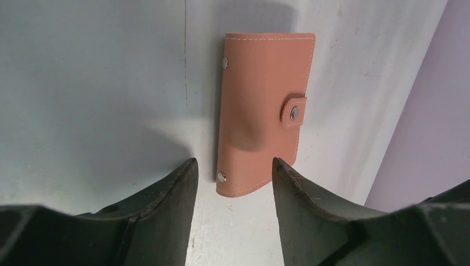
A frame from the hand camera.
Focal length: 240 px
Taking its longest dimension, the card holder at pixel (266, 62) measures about 104 millimetres.
